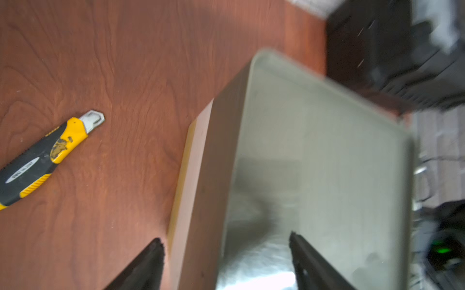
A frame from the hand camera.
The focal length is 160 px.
[request] how far do the fingers have to go forward to get to the yellow-black utility knife at (45, 161)
Options: 114mm | 76mm | 34mm | 51mm
[reply] 114mm
[request] To get my fingers lined up with the yellow-black utility knife at (45, 161), which way and how far do I move sideways?
Options: 230mm right | 230mm left
[reply] 230mm left
